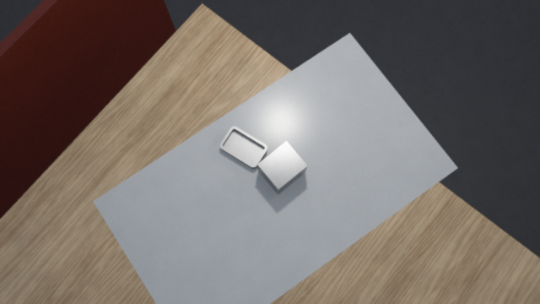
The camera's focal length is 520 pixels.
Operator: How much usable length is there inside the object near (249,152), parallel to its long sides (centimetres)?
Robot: 7.1
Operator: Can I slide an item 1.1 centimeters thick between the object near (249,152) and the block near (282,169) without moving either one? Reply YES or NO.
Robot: NO.
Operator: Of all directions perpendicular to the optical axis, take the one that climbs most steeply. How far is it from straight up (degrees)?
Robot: 76
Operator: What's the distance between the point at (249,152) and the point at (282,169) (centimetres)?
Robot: 9.4
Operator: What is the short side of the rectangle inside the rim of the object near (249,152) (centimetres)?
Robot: 4.1
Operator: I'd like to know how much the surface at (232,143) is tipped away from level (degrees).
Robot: 0
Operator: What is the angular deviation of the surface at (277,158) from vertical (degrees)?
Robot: 90
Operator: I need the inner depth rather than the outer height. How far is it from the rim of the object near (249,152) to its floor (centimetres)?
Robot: 1.1
